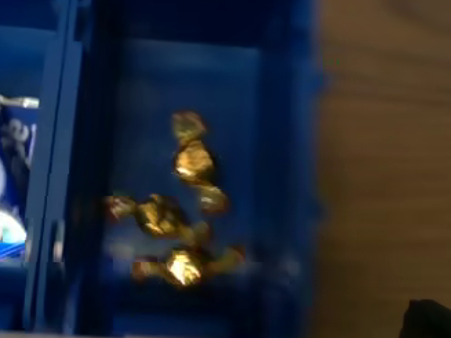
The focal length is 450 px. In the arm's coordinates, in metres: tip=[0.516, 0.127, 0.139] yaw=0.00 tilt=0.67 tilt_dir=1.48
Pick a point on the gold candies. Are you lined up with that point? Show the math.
Gold candies: at (173, 220)
Going straight down, the gripper lands at: (182, 264)
Error right in the image: about -0.005 m
Error up in the image: about 0.023 m
Image right, in the arm's axes = (cos(yaw), sin(yaw)) = (cos(0.00), sin(0.00)) = (1.000, 0.000)
Image up, in the arm's axes = (-sin(yaw), cos(yaw)) = (0.000, 1.000)
Move = error right * image right + error up * image up = -0.005 * (1.000, 0.000) + 0.023 * (0.000, 1.000) = (-0.005, 0.023) m
New position = tip + move = (0.516, 0.127) + (-0.005, 0.023) = (0.511, 0.150) m
Distance to move = sqrt((-0.005)^2 + 0.023^2) = 0.024 m
Lined up (within 0.02 m)? 0.024 >= 0.02, so no
